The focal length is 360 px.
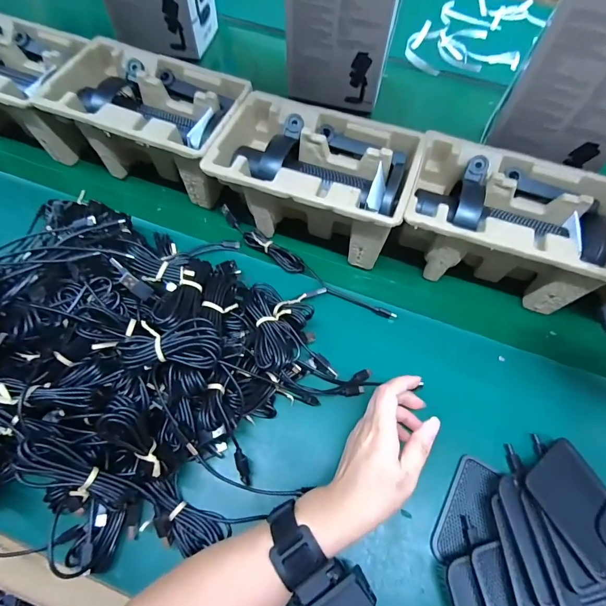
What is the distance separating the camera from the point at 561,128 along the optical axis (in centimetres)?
45.4

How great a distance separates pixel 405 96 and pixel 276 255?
0.447 metres

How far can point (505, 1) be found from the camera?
2.570 feet

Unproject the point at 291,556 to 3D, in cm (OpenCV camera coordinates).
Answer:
(-0.9, 18.6, 26.5)

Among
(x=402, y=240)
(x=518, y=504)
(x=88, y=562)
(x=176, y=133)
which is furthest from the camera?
(x=402, y=240)

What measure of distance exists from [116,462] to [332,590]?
21.1 cm

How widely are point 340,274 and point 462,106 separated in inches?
17.80

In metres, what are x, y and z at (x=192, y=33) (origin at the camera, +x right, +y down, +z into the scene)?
(-0.189, -0.461, 0.618)

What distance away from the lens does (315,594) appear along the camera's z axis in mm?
275

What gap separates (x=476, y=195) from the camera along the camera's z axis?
0.390 metres

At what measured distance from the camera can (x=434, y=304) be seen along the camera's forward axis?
468 mm

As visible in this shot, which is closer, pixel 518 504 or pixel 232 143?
pixel 518 504

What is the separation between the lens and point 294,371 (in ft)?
1.202

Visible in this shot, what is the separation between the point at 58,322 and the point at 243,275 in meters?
0.199

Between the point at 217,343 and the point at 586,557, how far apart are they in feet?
1.204

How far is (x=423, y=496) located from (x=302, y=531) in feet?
0.456

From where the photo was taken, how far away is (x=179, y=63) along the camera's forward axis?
47.0 centimetres

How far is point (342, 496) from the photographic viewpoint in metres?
0.288

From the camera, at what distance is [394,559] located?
0.322 metres

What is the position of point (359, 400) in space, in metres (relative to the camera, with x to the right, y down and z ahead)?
(0.059, 0.103, 0.380)

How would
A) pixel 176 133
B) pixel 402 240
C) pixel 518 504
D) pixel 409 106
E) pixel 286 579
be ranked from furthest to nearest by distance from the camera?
1. pixel 409 106
2. pixel 402 240
3. pixel 176 133
4. pixel 518 504
5. pixel 286 579

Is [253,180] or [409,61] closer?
[253,180]

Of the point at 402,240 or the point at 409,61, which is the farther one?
the point at 409,61
